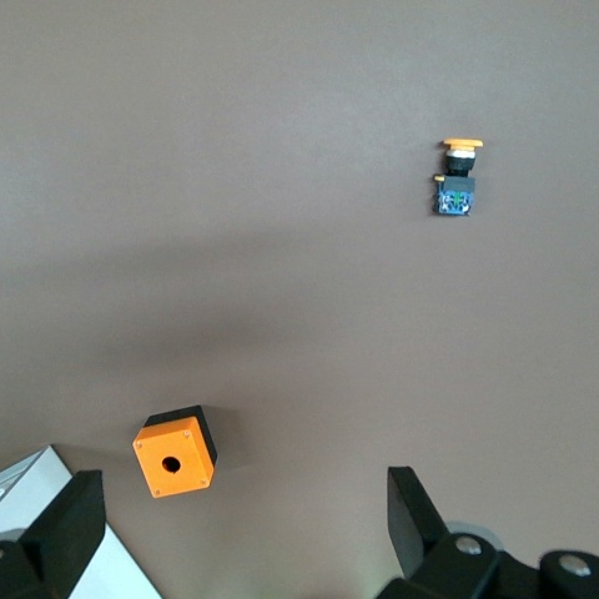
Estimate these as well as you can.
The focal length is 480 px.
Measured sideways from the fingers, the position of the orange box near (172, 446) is 4 inches left.
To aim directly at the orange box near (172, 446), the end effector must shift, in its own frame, down.
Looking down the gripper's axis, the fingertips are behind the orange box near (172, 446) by 15 inches.
